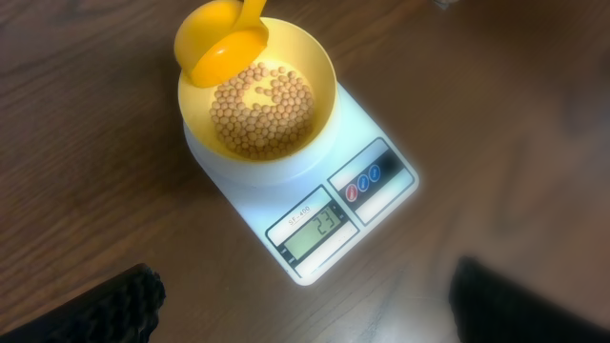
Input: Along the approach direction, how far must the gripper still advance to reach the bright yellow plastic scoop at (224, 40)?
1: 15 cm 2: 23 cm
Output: 1
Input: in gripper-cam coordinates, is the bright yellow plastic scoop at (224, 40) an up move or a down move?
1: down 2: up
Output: 2
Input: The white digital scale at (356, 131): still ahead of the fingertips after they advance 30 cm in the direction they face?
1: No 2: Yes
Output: 1
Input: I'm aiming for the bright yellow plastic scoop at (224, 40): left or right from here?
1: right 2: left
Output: 2
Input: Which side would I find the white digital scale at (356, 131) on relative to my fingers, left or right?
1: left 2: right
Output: 2
